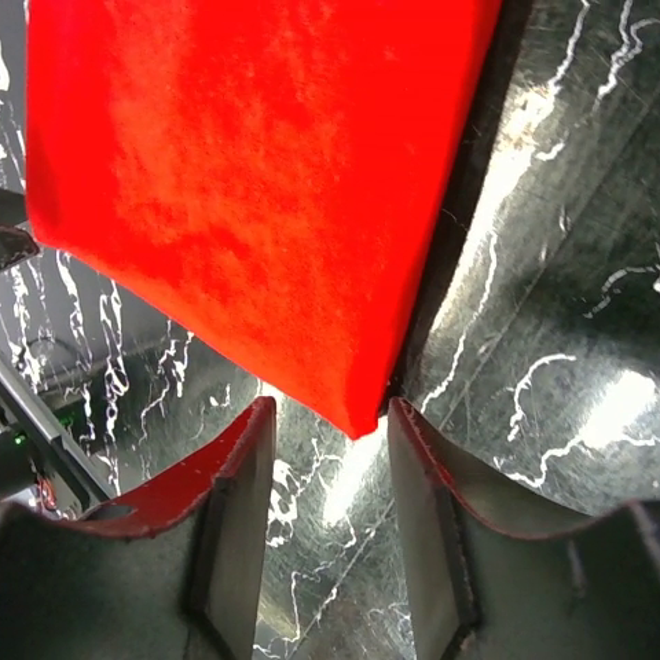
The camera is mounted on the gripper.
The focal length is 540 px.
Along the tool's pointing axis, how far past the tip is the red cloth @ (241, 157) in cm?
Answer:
9.9
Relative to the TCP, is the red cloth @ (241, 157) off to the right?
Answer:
no
